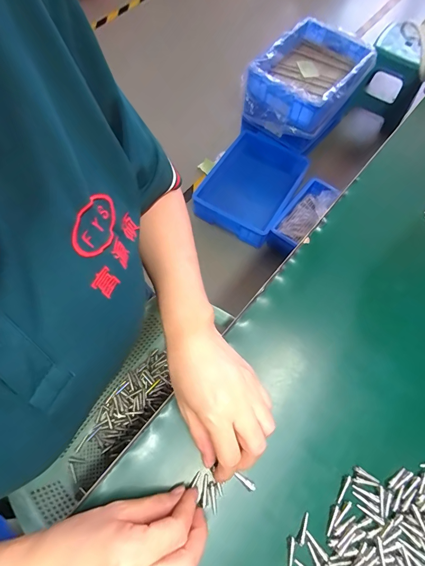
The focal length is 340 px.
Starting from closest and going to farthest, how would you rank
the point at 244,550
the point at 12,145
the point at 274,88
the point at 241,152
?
1. the point at 12,145
2. the point at 244,550
3. the point at 274,88
4. the point at 241,152

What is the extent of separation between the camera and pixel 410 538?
28.9 centimetres

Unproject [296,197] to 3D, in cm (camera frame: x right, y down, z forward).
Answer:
(29.1, -29.8, 116.8)

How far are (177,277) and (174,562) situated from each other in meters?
0.22

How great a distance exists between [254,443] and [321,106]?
1060mm

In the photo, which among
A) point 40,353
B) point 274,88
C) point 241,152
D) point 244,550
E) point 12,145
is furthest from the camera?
point 241,152

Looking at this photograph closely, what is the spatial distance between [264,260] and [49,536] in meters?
1.02

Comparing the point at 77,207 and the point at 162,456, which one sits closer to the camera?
the point at 77,207

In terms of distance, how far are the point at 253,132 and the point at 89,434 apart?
1.13 m

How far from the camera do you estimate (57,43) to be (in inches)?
7.52

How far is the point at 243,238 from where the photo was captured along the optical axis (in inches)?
46.51

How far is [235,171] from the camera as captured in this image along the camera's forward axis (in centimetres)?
141.1

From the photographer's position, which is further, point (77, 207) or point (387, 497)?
point (387, 497)

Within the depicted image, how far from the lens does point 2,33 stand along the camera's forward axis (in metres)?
0.17

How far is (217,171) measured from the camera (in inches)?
57.34

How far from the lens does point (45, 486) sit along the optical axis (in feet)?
1.28

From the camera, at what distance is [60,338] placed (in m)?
0.21

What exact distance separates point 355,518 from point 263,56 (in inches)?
47.54

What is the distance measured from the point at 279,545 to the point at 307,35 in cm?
140.3

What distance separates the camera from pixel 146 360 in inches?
18.48

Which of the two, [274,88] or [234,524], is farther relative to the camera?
[274,88]

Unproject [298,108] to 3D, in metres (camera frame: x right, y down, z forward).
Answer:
(0.276, -0.557, 1.072)

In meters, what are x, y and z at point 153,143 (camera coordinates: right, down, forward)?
(-0.059, -0.141, 0.339)
